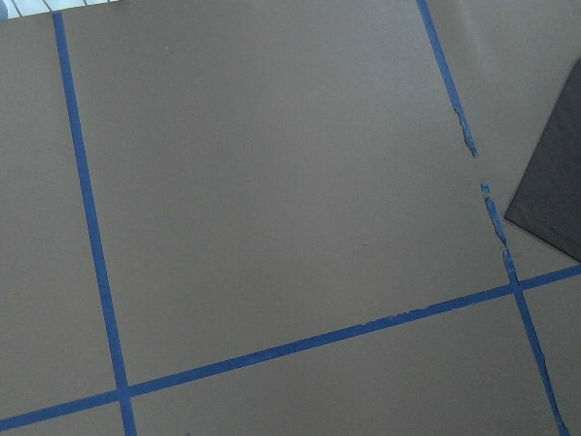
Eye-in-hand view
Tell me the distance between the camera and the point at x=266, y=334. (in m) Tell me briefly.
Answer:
Roughly 0.440 meters from the viewpoint.
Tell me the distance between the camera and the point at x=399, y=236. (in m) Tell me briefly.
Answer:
0.470 meters, roughly.
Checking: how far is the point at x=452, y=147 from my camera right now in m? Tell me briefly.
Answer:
Estimated at 0.495 meters.
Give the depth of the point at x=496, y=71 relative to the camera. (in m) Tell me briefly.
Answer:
Approximately 0.518 meters.
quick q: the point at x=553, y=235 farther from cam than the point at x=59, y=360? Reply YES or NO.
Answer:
YES
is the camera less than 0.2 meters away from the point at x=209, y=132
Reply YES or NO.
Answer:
NO
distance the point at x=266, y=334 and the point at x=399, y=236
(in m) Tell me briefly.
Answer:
Roughly 0.169 meters in a straight line.
